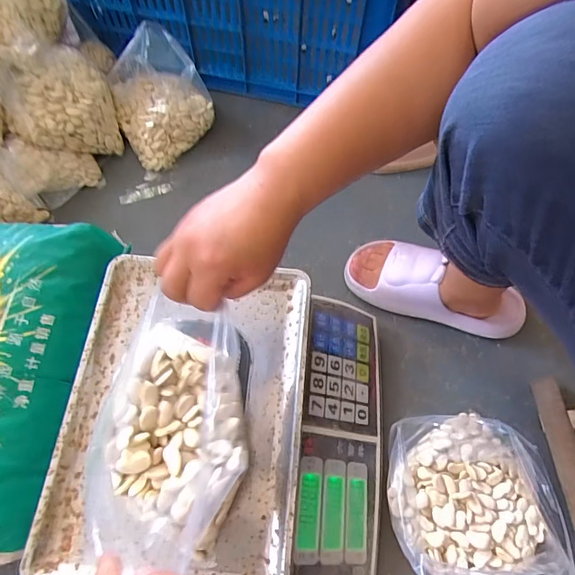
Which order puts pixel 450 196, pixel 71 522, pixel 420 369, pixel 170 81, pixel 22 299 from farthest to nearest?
pixel 170 81, pixel 420 369, pixel 22 299, pixel 71 522, pixel 450 196

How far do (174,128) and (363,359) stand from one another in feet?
1.564

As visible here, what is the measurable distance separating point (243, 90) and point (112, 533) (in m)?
0.714

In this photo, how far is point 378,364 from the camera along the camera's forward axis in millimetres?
565

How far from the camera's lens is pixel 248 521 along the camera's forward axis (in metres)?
0.405

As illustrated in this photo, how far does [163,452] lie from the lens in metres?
0.366

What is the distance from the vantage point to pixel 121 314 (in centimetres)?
48.5

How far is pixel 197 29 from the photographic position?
2.302 ft

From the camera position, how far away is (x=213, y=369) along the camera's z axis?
402mm

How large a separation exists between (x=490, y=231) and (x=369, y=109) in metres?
0.130

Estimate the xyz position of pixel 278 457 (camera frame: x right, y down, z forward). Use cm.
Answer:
(-1.0, 17.2, 42.7)

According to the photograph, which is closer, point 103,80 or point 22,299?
point 22,299

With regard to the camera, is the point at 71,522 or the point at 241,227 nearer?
the point at 241,227

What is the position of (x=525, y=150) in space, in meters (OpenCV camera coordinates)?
(0.125, -0.072, 0.221)

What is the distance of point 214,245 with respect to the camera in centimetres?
28.6

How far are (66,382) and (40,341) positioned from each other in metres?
0.055

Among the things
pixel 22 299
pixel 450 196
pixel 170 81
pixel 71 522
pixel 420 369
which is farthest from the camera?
pixel 170 81

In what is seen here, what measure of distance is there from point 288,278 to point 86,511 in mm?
312

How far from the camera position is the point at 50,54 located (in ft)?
2.140

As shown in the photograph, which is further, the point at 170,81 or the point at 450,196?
the point at 170,81

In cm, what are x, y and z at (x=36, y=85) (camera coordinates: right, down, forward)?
(-38.0, -30.5, 63.6)

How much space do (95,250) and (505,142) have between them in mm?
474

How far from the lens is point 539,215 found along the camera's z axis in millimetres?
238
